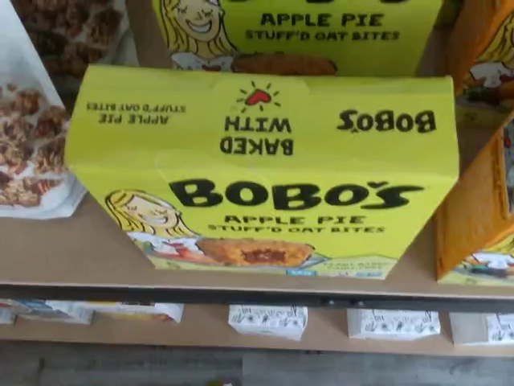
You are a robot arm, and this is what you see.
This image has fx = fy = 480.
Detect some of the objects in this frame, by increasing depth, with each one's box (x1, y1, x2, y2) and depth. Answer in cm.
orange snack box: [435, 119, 514, 285], 25.4 cm
green snack box: [153, 0, 443, 76], 27.8 cm
orange snack box: [446, 0, 514, 127], 29.0 cm
white granola bag: [0, 0, 85, 219], 30.6 cm
white granola bag: [11, 0, 129, 96], 32.7 cm
small white box: [347, 309, 441, 340], 76.0 cm
small white box: [229, 305, 308, 341], 76.6 cm
small white box: [450, 313, 514, 346], 83.6 cm
small white box: [80, 302, 184, 322], 90.0 cm
small white box: [0, 309, 16, 325], 94.0 cm

